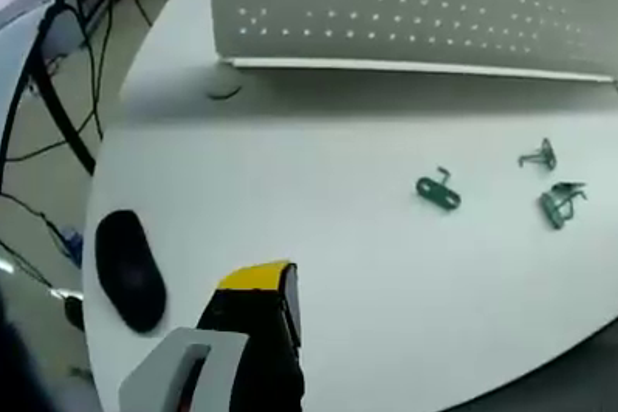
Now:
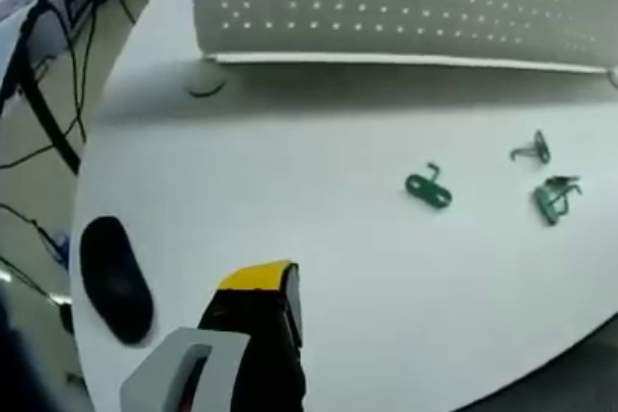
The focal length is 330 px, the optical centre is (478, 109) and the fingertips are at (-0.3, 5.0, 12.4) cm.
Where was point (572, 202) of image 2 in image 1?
[577, 207]
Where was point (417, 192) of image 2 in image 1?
[427, 195]
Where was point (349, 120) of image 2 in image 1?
[362, 125]
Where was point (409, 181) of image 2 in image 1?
[420, 184]
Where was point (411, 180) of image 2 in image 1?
[421, 183]
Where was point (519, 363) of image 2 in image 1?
[522, 361]
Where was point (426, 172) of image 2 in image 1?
[436, 175]
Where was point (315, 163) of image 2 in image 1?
[328, 166]
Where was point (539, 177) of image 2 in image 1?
[546, 183]
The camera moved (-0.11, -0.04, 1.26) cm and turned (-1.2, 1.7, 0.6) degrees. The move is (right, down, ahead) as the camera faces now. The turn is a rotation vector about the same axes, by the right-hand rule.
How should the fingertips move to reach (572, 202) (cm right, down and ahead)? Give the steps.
Same point in image 1: (577, 207)
Lens distortion: small
Corrected for the turn = (577, 207) rotated by (1.2, -1.7, -0.6) degrees = (567, 198)
Shift in x = 567 - 572 = -5 px, too small to triangulate
Depth by eye ~ 36.2 cm
Right of the camera ~ 10.9 cm
Down from the camera ~ 10.7 cm
Offset = (right, down, depth) - fingertips = (10.9, 10.7, 36.2) - (-0.3, 5.0, 12.4) = (11.2, 5.7, 23.8) cm
Would closing now pinch that exact spot? no
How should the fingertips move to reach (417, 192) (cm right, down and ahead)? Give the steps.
Same point in image 1: (427, 195)
Lens distortion: small
Corrected for the turn = (427, 195) rotated by (1.2, -1.7, -0.6) degrees = (418, 189)
Shift in y = 189 - 192 = -3 px, too small to triangulate
Depth by eye ~ 28.8 cm
Right of the camera ~ -5.5 cm
Down from the camera ~ 7.5 cm
Offset = (right, down, depth) - fingertips = (-5.5, 7.5, 28.8) - (-0.3, 5.0, 12.4) = (-5.2, 2.5, 16.4) cm
Would closing now pinch that exact spot? no
